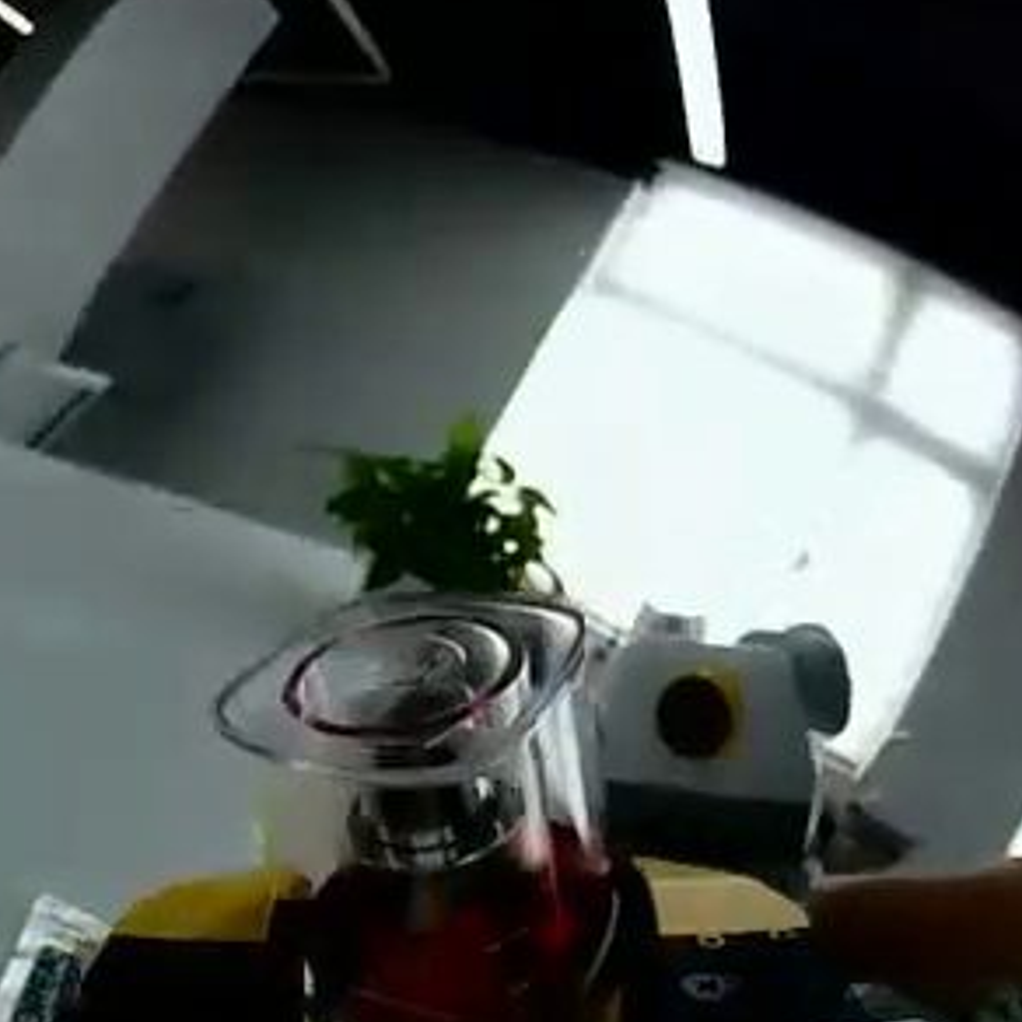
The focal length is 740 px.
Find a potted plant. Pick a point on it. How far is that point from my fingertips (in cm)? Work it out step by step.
Where the fingertips would meet: pixel (417, 840), depth ≈ 12.4 cm
Potted plant: pixel (449, 519), depth ≈ 110.0 cm
Forward = object depth - fingertip depth = 110.0 - 12.4 = 97.6 cm
Right of the fingertips ≈ 2.9 cm
Down from the fingertips ≈ -10.3 cm
Total distance = sqrt(forward^2 + right^2 + down^2) = sqrt(97.6^2 + 2.9^2 + (-10.3)^2) = 98.2 cm
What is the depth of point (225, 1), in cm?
216.2
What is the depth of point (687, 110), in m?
1.983
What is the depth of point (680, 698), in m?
0.204
